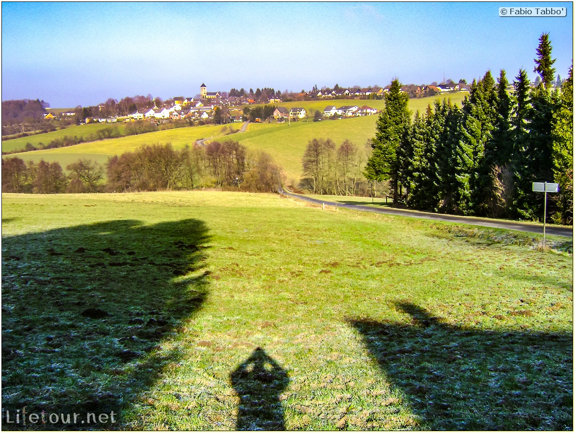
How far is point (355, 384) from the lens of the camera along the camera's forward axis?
6.66 m

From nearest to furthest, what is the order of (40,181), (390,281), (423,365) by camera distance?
(423,365) < (390,281) < (40,181)

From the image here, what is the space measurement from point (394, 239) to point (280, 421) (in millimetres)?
19703

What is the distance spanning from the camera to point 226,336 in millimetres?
9039

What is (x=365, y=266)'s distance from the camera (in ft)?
55.9

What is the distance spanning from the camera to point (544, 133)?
28516 mm

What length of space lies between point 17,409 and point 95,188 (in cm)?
7744

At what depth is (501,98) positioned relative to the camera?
3691 centimetres

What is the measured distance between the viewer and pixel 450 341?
888 cm

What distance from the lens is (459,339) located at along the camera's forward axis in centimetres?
898

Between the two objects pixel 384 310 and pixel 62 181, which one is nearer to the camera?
pixel 384 310

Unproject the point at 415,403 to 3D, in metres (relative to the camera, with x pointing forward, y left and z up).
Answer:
(5.90, -2.07, -3.02)

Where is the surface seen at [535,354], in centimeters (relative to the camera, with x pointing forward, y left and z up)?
(777, -528, -293)

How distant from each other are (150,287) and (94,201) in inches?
1185

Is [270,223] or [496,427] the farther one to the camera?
[270,223]

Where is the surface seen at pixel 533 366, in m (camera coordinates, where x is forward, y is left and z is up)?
(7.12, -4.80, -2.92)

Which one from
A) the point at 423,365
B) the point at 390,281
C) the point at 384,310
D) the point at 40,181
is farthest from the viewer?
the point at 40,181

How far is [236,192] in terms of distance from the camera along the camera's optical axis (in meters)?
65.2

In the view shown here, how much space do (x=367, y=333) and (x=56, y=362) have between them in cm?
696

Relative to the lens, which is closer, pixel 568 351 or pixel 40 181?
pixel 568 351

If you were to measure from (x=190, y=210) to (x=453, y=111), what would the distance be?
31336 mm

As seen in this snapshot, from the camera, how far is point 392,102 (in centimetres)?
5369

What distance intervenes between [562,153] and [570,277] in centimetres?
1629
